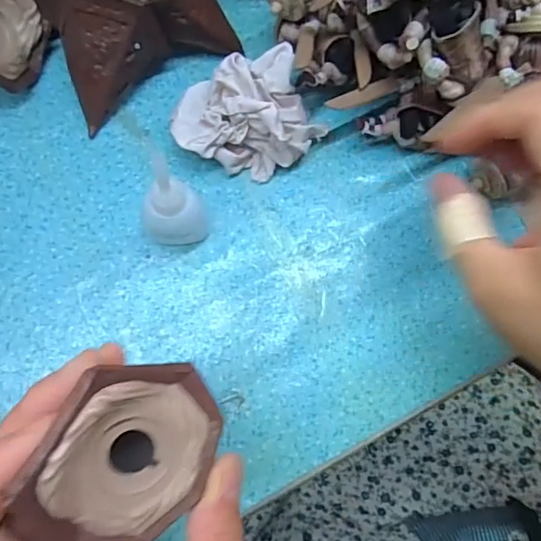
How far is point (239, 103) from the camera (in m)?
0.258
